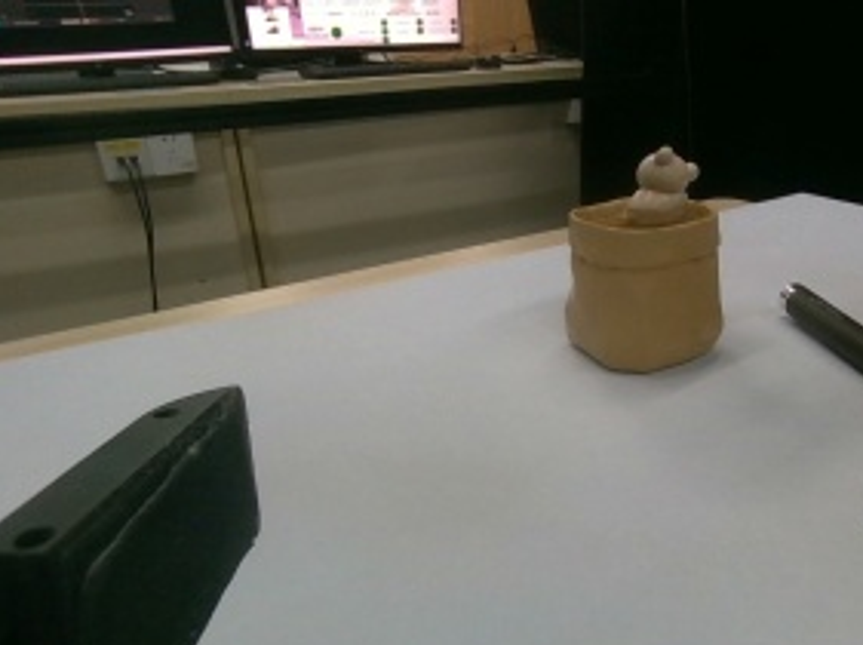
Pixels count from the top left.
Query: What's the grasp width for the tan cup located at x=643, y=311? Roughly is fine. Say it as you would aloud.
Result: seven centimetres
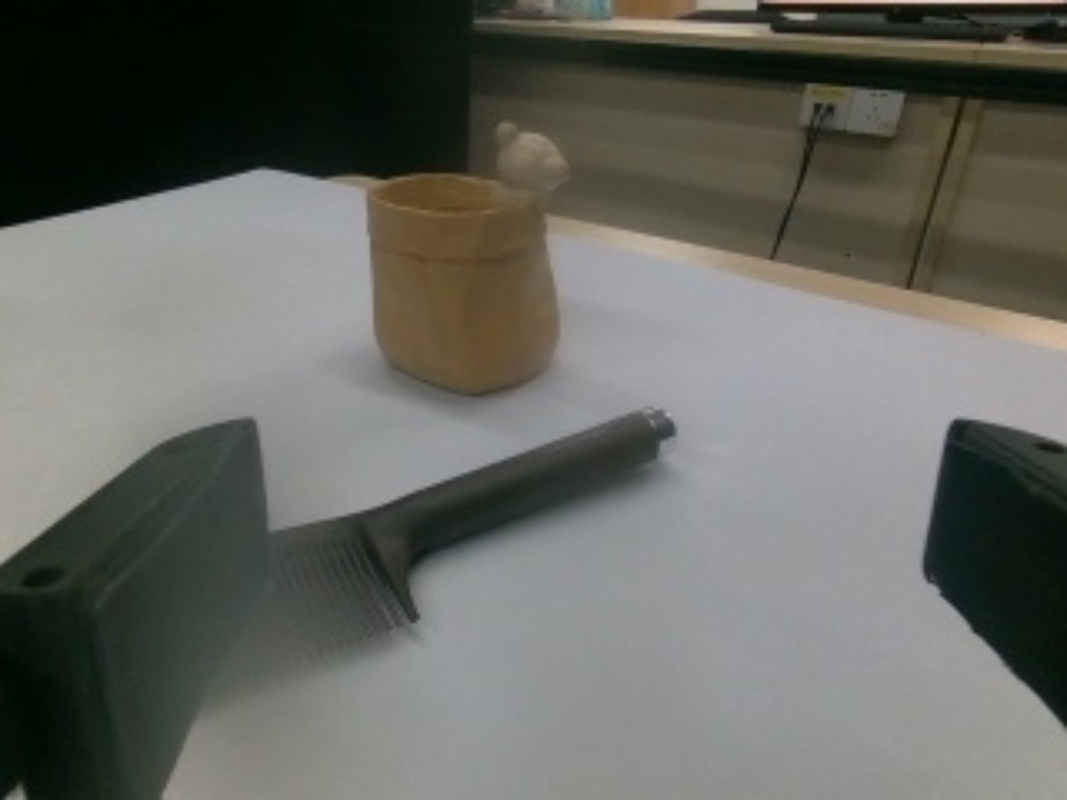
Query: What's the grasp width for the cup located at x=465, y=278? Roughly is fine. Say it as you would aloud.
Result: seven centimetres
